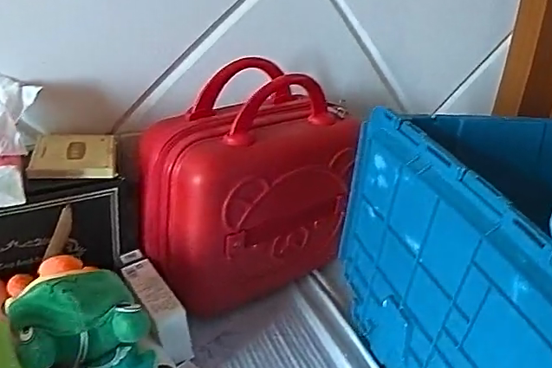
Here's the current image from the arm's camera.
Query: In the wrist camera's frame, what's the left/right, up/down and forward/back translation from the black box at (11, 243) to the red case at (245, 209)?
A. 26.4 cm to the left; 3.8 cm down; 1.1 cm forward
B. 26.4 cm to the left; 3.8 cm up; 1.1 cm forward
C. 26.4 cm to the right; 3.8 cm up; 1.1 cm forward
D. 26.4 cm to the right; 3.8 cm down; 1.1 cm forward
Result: C. 26.4 cm to the right; 3.8 cm up; 1.1 cm forward
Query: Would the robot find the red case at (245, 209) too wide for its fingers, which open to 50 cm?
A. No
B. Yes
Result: A. No
